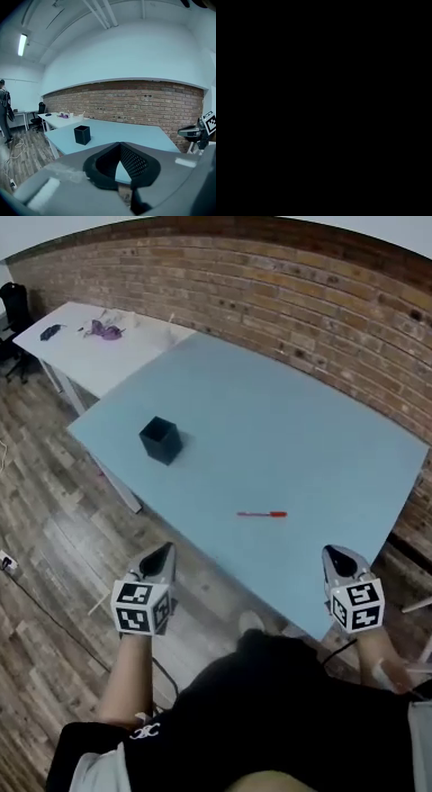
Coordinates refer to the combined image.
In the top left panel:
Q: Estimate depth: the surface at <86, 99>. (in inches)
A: It's about 48.5 inches away.
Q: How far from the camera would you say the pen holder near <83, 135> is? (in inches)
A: It's 16.3 inches away.
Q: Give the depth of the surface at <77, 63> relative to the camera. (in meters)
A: I'd estimate 1.151 meters.
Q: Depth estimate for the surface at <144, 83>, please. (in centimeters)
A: About 79.5 centimeters.
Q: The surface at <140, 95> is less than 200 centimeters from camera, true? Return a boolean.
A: true
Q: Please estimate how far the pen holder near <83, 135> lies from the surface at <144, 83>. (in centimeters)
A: Roughly 96.3 centimeters in a straight line.
